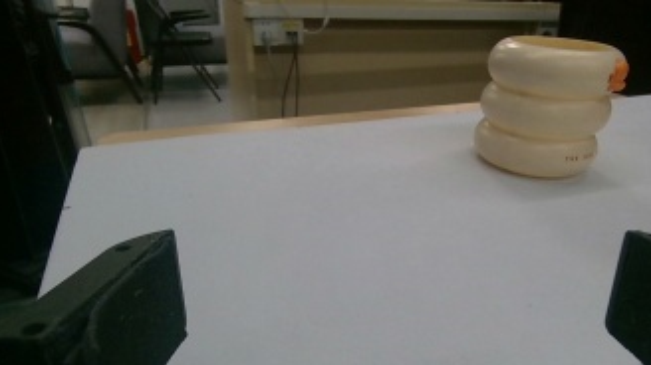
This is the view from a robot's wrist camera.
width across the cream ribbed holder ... 0.098 m
